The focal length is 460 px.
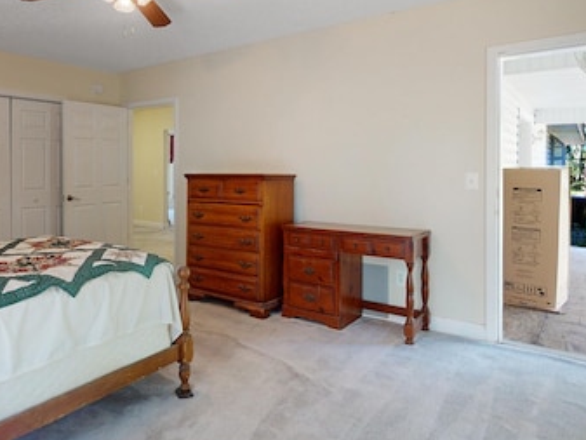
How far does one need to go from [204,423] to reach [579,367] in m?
2.32

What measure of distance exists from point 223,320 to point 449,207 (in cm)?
193

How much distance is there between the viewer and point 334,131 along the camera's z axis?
13.0ft

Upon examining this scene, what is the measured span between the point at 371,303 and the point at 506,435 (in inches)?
65.7

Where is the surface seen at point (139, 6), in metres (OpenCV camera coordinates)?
(-0.85, -1.18, 2.39)

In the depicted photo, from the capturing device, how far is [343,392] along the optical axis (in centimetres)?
264

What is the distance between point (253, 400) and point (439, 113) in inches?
94.0

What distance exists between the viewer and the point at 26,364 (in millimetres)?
1756

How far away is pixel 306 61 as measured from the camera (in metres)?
4.04

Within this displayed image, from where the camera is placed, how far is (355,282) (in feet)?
12.7

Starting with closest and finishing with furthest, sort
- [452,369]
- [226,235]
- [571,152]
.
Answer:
[452,369]
[226,235]
[571,152]

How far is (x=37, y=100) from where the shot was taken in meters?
4.65

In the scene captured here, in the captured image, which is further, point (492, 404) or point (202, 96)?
point (202, 96)

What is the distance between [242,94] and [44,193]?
248 cm

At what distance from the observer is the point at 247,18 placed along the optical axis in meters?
3.59

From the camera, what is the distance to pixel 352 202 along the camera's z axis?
156 inches

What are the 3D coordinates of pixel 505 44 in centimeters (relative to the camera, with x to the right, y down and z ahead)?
(141, -120, 324)

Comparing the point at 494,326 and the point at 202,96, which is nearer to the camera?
the point at 494,326

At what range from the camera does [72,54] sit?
14.8 ft

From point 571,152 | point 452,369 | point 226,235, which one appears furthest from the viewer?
point 571,152

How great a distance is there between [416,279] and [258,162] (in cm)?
179

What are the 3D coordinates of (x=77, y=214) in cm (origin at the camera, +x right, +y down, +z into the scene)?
(-243, -6, 495)

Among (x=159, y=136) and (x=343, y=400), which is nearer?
(x=343, y=400)
